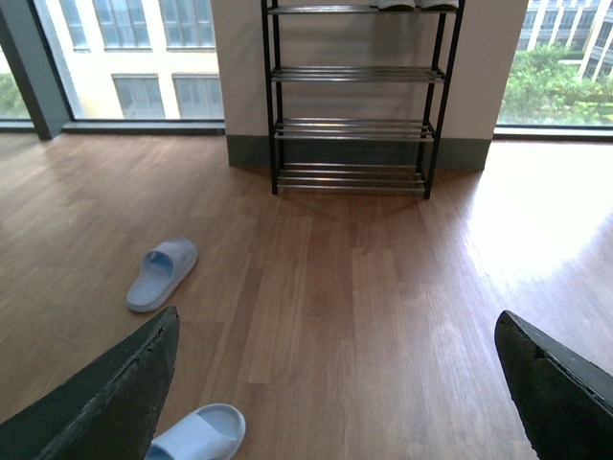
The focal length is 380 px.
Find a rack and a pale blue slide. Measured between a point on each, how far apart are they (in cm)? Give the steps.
Rack: at (324, 176), depth ≈ 134.1 cm
Pale blue slide: at (167, 264), depth ≈ 85.7 cm
Offset across the image ≈ 46.1 cm
Depth offset = 134.1 - 85.7 = 48.4 cm
Total distance = √(offset across the image² + depth offset²) = √(46.1² + 48.4²) = 66.8 cm
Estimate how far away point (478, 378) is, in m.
0.663
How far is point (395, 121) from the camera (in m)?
1.294
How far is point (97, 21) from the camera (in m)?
1.573
